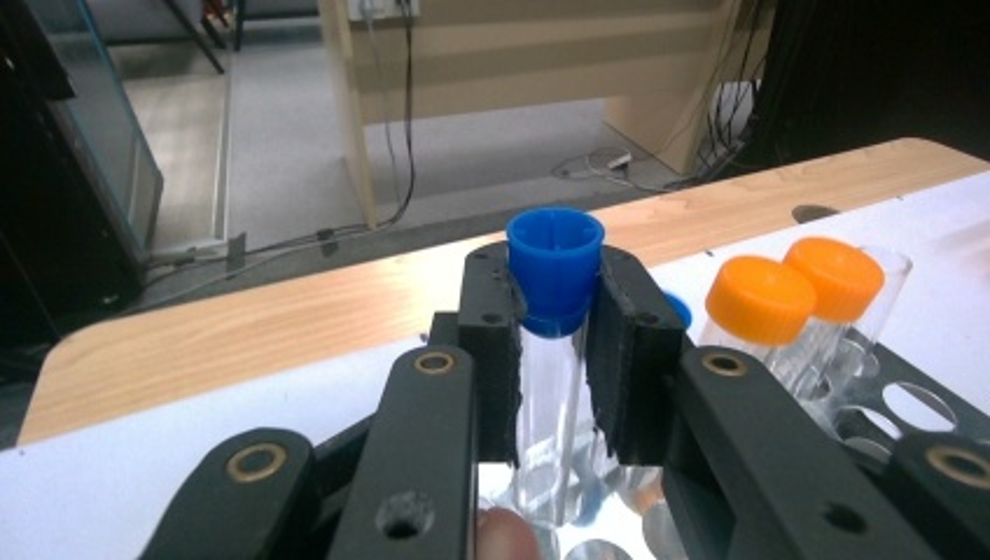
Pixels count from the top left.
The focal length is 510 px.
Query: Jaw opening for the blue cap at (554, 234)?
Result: 1.6 centimetres.
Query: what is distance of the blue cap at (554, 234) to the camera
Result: 11.9 centimetres.
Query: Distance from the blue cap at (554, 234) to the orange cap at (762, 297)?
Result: 4.7 centimetres.
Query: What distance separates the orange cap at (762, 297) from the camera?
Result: 10.9 centimetres.
